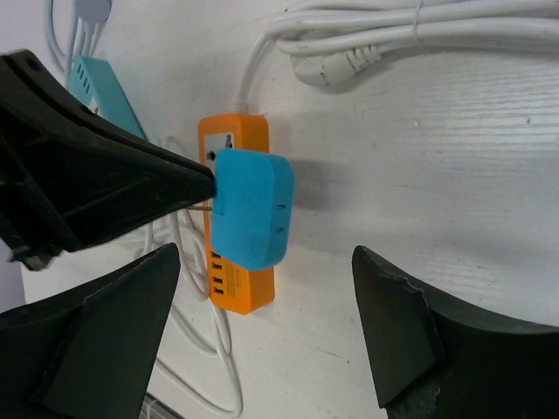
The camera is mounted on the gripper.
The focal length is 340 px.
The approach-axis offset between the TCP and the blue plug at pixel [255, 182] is 1.7 inches.
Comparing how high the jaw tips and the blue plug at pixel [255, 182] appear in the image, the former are lower.
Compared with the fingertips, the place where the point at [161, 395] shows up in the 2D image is lower.
